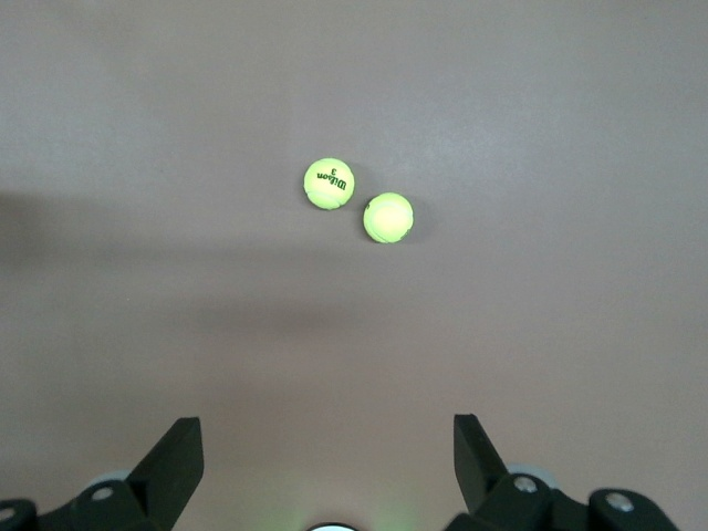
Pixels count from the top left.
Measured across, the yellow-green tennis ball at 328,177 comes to 6.6 centimetres.
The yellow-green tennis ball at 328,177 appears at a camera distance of 55.5 centimetres.
